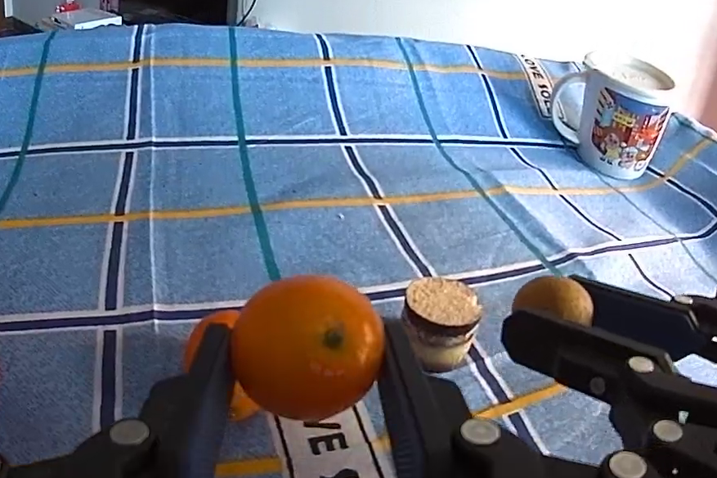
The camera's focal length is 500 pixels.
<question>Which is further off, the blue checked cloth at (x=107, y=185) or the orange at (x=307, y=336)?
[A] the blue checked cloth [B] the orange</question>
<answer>A</answer>
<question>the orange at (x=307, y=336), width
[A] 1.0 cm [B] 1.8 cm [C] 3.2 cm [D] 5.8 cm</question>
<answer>C</answer>
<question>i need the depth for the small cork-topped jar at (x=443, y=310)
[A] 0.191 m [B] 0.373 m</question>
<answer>A</answer>
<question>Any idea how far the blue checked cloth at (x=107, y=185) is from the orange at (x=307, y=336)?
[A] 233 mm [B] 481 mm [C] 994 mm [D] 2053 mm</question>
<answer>A</answer>
